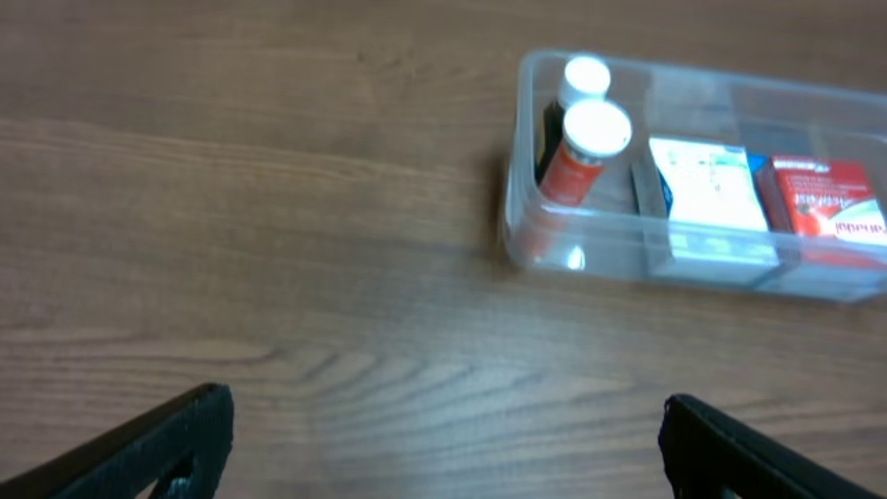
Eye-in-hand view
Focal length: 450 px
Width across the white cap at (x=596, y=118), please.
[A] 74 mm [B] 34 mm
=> [B]
